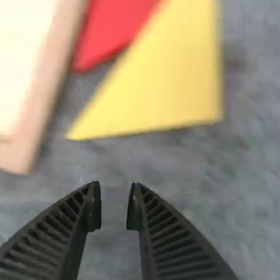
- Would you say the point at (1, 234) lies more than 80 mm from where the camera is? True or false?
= true
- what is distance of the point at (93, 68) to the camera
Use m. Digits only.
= 0.139
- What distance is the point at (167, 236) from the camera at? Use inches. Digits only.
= 3.8
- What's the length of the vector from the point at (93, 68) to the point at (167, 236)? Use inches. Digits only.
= 3.2
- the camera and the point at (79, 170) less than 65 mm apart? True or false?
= false
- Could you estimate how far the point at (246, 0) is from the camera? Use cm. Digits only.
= 16.0
